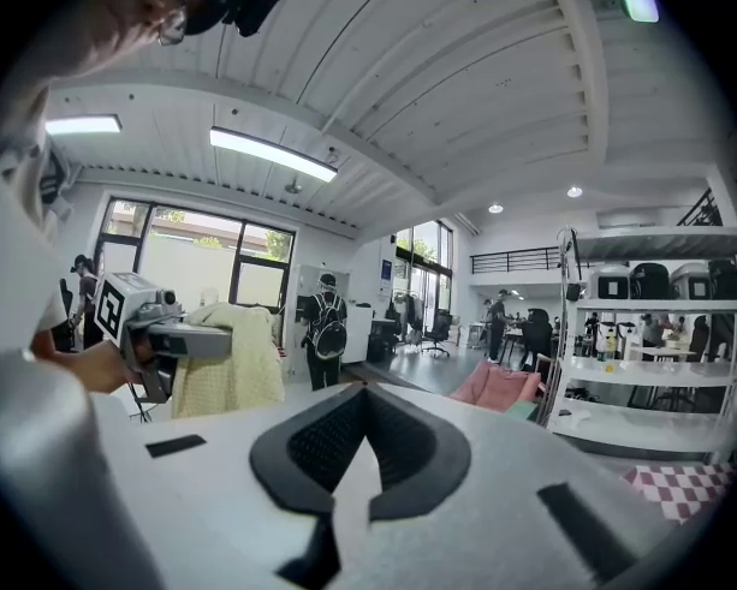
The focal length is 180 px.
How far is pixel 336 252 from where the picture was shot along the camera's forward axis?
3564 mm

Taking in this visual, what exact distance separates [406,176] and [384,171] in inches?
12.45

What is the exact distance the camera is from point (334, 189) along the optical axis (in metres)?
2.36

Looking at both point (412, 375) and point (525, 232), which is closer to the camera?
point (412, 375)

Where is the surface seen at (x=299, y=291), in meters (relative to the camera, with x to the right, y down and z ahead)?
(-1.035, -0.055, 2.639)

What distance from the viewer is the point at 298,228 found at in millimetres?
3093

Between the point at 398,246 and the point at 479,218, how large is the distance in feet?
15.55

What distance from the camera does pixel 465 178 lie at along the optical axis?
5.952 ft

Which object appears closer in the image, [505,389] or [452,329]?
[505,389]

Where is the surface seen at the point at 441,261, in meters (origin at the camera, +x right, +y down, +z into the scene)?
(2.687, -1.231, 6.344)

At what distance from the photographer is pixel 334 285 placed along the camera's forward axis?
1940 millimetres

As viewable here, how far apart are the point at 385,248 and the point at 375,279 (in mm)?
836

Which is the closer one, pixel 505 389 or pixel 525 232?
pixel 505 389

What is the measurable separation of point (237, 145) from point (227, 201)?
163.1 centimetres

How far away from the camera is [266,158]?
1.26m

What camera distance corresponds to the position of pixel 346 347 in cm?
315.0

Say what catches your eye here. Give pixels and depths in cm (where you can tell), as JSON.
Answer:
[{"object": "cloth", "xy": [231, 369]}, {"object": "armchair", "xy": [501, 386], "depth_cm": 138.9}]

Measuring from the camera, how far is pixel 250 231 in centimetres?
281.3
